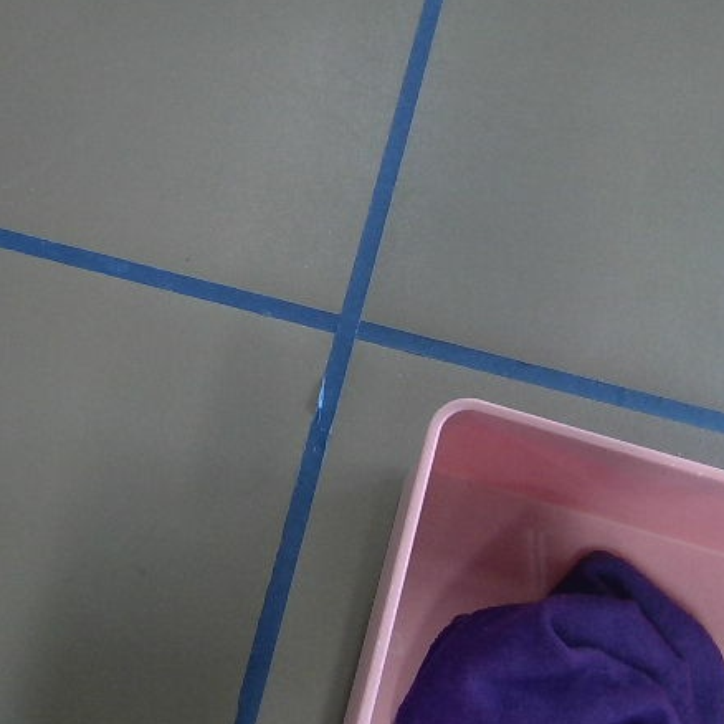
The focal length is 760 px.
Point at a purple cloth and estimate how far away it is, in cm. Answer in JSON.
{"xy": [599, 670], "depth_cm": 30.8}
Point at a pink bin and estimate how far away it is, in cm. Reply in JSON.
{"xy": [514, 493], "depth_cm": 35.9}
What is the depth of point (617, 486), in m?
0.31
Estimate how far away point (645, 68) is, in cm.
42.6
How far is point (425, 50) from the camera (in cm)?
42.7
